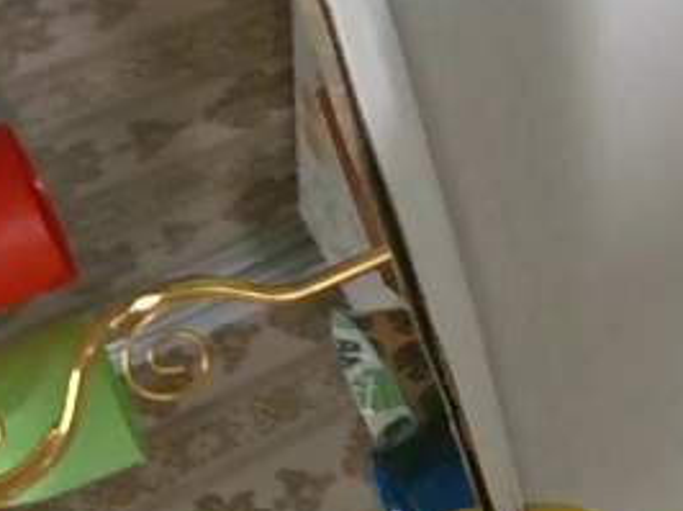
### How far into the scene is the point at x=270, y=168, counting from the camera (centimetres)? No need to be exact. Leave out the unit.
77

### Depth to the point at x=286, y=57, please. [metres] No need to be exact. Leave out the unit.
0.66

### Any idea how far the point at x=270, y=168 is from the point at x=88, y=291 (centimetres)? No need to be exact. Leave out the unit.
17

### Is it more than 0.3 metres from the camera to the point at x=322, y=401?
Yes

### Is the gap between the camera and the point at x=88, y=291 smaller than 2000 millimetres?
Yes

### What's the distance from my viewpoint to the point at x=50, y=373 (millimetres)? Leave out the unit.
463

